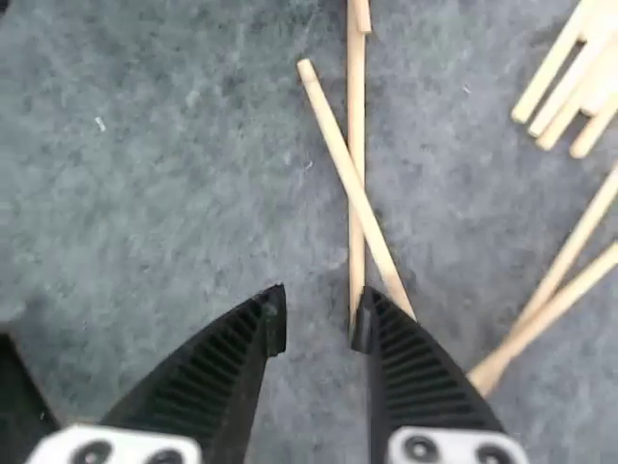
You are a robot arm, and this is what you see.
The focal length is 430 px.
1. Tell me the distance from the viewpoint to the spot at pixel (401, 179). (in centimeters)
Somewhere near 16 centimeters.
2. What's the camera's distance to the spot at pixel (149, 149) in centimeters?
About 15 centimeters.
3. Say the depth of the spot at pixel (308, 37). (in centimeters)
Roughly 14 centimeters from the viewpoint.
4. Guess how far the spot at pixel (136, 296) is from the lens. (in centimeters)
About 16 centimeters from the camera.
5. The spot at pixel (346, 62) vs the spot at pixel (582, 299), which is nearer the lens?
Looks like the spot at pixel (346, 62).
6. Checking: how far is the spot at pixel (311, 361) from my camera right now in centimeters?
The camera is 17 centimeters from the spot at pixel (311, 361).
